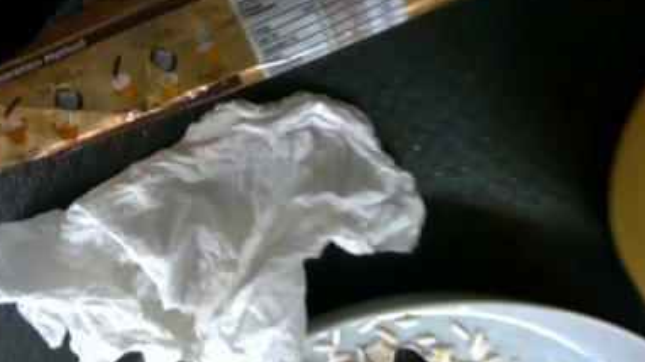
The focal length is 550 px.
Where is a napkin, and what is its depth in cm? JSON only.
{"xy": [154, 271], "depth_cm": 12.4}
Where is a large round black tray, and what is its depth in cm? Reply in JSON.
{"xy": [496, 88], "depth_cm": 14.1}
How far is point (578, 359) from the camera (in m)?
0.15
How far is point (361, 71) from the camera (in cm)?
13.9
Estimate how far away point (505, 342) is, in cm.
15.3
